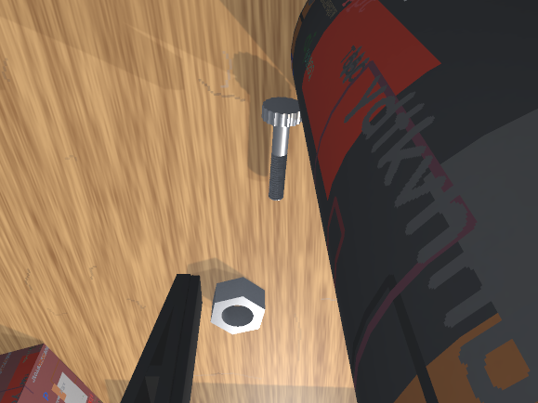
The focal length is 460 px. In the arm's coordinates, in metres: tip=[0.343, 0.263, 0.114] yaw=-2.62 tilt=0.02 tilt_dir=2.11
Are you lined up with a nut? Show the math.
Nut: pixel (238, 315)
Spot straight below the gripper: (285, 160)
Offset right in the picture ≈ -0.017 m
Offset up in the picture ≈ -0.070 m
Picture right, in the arm's axes = (cos(yaw), sin(yaw)) = (cos(-2.62), sin(-2.62)) = (-0.867, -0.498)
Picture up, in the arm's axes = (-sin(yaw), cos(yaw)) = (0.498, -0.867)
Move = offset right × picture right + offset up × picture up = -0.017 × (-0.867, -0.498) + (-0.070) × (0.498, -0.867) = (-0.020, 0.069) m
Goal = tip + move = (0.343, 0.263) + (-0.020, 0.069) = (0.323, 0.332) m
Distance to move = √((-0.020)² + 0.069²) = 0.072 m
Lined up (within 0.02 m)? 0.072 ≥ 0.02, so no
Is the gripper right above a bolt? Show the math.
Bolt: pixel (282, 121)
Spot straight below the gripper: (285, 160)
Offset right in the picture ≈ -0.002 m
Offset up in the picture ≈ 0.020 m
Picture right, in the arm's axes = (cos(yaw), sin(yaw)) = (cos(-2.62), sin(-2.62)) = (-0.867, -0.498)
Picture up, in the arm's axes = (-sin(yaw), cos(yaw)) = (0.498, -0.867)
Move = offset right × picture right + offset up × picture up = -0.002 × (-0.867, -0.498) + 0.020 × (0.498, -0.867) = (0.012, -0.016) m
Goal = tip + move = (0.343, 0.263) + (0.012, -0.016) = (0.355, 0.247) m
Distance to move = √(0.012² + (-0.016)²) = 0.02000 m
Lined up (within 0.02 m)? 0.02000 ≥ 0.02, so no
